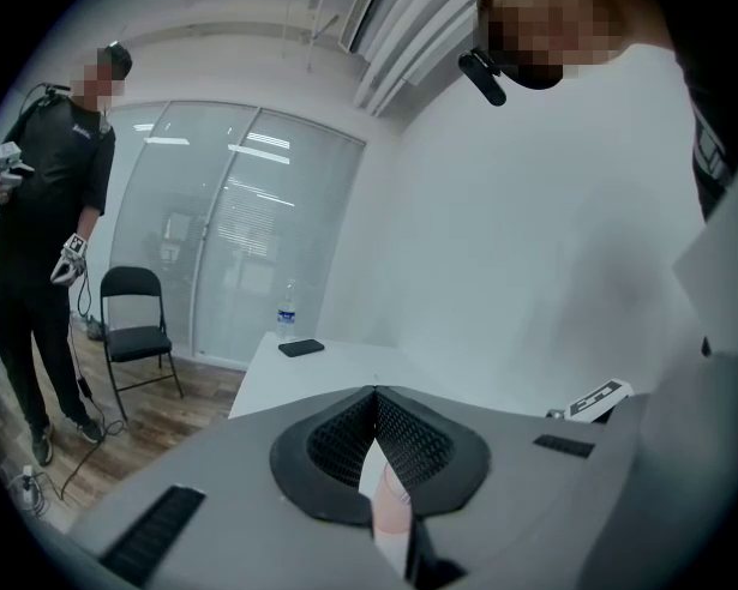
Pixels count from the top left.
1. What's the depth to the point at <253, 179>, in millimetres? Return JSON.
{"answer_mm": 1222}
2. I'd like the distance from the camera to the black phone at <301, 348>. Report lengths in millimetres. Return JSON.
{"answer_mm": 570}
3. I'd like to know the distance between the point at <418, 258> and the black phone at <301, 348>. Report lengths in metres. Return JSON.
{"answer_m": 0.699}
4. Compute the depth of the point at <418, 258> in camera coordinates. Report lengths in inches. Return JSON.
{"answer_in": 36.1}
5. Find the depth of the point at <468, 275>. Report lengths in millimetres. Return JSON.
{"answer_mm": 609}
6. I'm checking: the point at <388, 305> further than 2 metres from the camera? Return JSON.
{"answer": false}
